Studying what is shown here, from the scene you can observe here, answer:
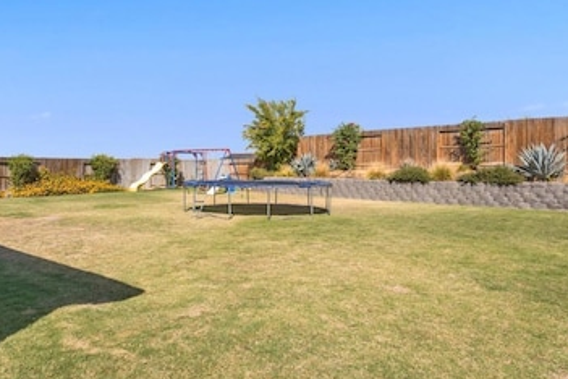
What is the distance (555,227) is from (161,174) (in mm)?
19167

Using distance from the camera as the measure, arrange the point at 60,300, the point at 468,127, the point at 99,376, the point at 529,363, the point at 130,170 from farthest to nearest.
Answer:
the point at 130,170, the point at 468,127, the point at 60,300, the point at 529,363, the point at 99,376

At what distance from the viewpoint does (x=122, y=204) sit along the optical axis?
13.8m

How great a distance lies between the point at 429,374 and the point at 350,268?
2820 millimetres

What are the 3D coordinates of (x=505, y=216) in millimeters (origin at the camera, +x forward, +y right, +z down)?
(11718, 4906, 569)

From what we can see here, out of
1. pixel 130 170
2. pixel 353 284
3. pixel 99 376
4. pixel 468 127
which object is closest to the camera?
pixel 99 376

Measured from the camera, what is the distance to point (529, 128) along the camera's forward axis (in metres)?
16.3

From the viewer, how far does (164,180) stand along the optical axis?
81.9 feet

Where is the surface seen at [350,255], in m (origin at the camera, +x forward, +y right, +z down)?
(6.91, 0.87, 0.92)

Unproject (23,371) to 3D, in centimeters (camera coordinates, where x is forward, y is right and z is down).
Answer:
(283, -173, 121)

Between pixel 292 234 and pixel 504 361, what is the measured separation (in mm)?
5319

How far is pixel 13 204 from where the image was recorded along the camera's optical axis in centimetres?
1361

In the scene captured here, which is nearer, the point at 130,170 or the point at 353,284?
the point at 353,284

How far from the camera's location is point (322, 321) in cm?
412

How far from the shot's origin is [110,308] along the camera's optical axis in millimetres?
4208

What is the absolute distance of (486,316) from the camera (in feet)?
14.9

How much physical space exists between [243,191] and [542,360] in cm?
1605

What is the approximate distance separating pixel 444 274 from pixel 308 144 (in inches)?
621

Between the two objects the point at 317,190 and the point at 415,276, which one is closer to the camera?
the point at 415,276

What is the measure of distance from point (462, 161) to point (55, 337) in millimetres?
16288

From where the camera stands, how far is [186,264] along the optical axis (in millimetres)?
6080

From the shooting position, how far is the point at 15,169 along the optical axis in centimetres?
1855

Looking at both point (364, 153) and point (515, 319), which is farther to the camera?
point (364, 153)
